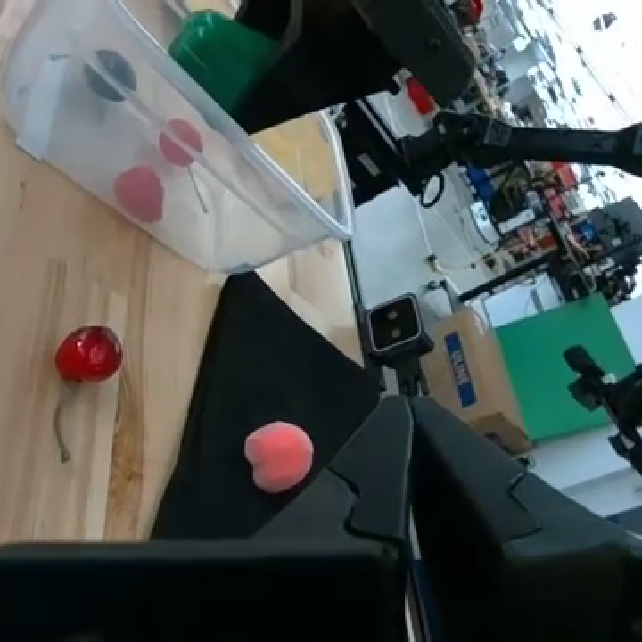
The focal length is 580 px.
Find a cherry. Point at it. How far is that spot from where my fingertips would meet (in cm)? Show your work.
Where the fingertips would meet: pixel (419, 427), depth ≈ 11.0 cm
Cherry: pixel (90, 353), depth ≈ 21.4 cm
Forward = object depth - fingertip depth = 21.4 - 11.0 = 10.4 cm
Right of the fingertips ≈ -11.3 cm
Down from the fingertips ≈ -0.9 cm
Distance = √(forward² + right² + down²) = √(10.4² + (-11.3)² + (-0.9)²) = 15.4 cm
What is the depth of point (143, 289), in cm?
28.0
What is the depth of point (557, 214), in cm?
354.8
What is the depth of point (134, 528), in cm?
21.8
